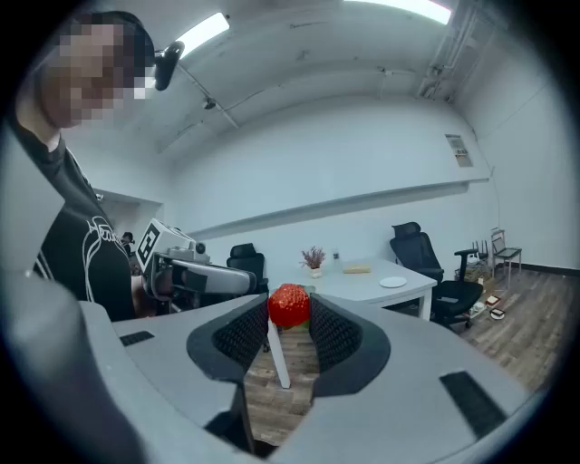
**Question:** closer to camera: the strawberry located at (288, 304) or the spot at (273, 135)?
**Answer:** strawberry located at (288, 304)

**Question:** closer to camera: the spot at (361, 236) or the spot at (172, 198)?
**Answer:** spot at (361, 236)

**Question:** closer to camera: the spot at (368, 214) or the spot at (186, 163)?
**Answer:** spot at (368, 214)

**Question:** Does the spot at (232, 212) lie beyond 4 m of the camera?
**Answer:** No

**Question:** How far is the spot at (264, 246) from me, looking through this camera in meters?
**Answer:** 1.78

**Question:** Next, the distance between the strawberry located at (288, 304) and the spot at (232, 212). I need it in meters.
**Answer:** 1.88

